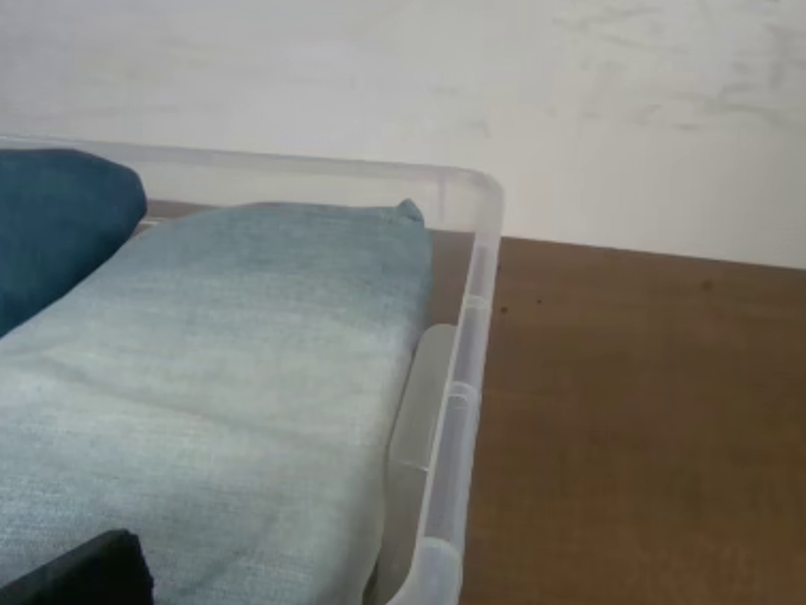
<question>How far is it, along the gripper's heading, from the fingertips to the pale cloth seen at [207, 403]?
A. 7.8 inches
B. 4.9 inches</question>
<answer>B</answer>
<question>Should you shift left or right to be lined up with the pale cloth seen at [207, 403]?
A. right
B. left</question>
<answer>B</answer>
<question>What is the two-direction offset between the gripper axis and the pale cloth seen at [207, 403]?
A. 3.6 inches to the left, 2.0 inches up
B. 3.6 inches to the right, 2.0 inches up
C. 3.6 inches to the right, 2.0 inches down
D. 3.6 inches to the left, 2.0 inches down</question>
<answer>D</answer>
